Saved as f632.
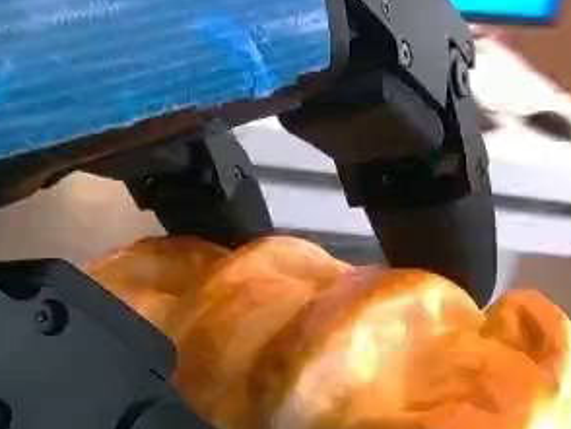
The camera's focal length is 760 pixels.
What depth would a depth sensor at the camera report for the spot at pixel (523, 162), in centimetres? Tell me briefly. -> Looks like 97.7cm.
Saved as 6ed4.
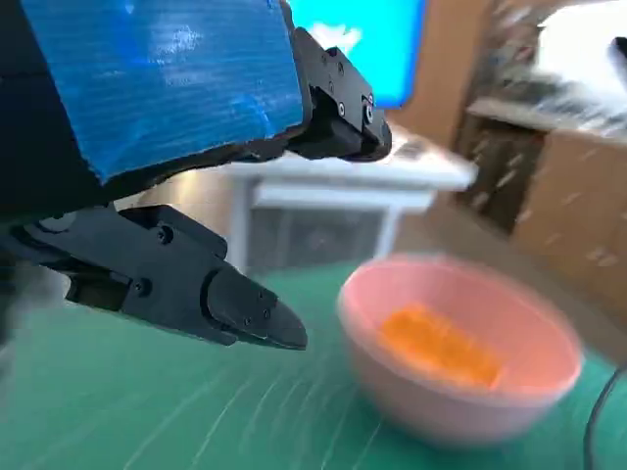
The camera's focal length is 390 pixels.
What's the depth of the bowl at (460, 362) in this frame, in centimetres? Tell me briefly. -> Estimated at 36.1cm.
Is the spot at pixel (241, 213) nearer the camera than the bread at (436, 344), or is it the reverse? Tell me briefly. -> Should be the bread at (436, 344).
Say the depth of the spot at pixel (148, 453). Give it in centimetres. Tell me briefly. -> Around 27.6cm.
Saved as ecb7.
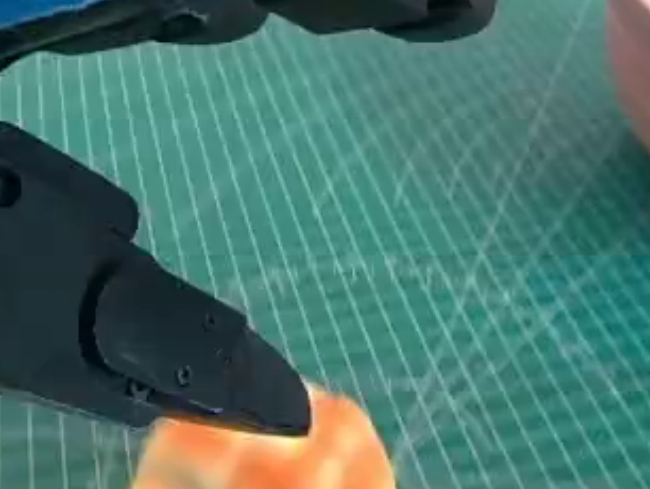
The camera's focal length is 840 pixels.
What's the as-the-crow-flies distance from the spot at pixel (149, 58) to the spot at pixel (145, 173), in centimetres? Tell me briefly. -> Best guess: 8.8cm.
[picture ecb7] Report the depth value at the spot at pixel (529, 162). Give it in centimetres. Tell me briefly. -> 37.8cm, roughly.
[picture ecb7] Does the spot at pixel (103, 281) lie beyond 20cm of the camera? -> Nope
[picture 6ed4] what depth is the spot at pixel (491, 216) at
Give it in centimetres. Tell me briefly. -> It's roughly 280.3cm from the lens.
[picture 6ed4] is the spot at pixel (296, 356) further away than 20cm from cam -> Yep
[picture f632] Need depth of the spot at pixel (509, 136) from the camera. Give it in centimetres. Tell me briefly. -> 105.9cm or so.
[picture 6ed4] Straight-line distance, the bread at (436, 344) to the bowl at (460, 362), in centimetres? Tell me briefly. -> Just about 2.7cm.
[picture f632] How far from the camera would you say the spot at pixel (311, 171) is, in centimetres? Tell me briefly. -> The camera is 97.9cm from the spot at pixel (311, 171).
